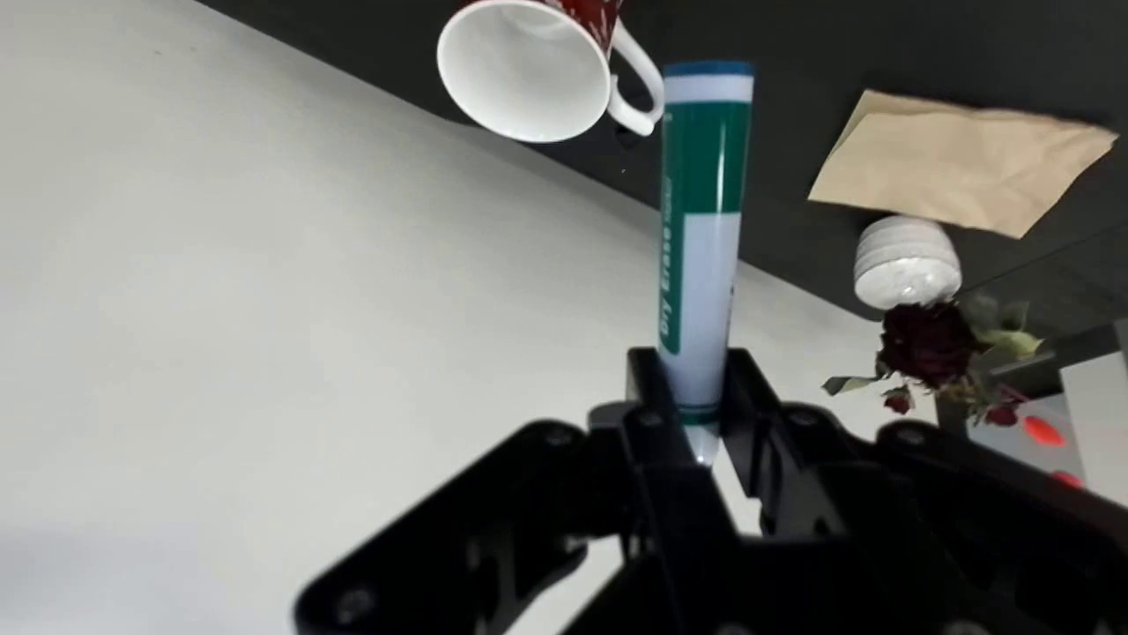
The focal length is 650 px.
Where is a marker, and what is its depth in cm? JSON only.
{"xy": [708, 160], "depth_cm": 13.2}
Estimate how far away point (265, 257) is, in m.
0.528
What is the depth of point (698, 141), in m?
0.131
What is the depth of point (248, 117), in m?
0.544
